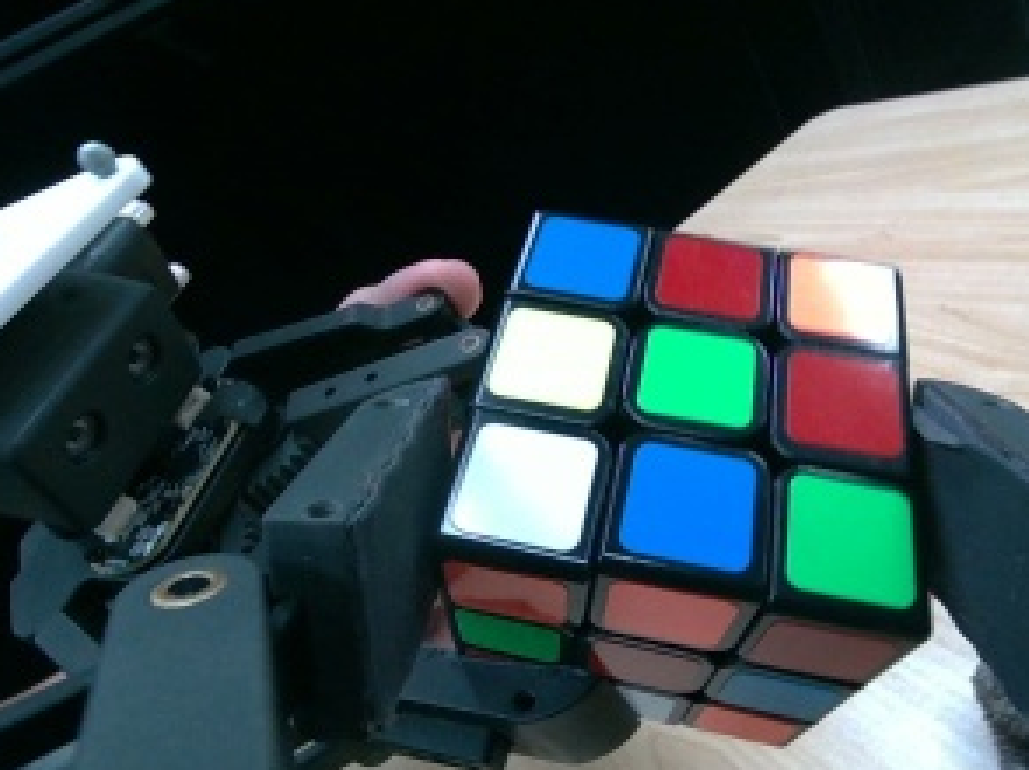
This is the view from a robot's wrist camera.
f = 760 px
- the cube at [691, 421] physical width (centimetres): 5.0
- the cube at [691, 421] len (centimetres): 7.7
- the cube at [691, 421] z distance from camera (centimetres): 9.1
